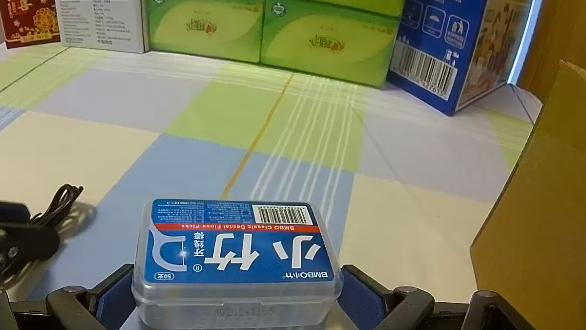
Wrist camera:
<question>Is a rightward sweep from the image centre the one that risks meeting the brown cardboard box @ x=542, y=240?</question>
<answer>yes</answer>
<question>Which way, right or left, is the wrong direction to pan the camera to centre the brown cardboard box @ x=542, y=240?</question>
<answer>left</answer>
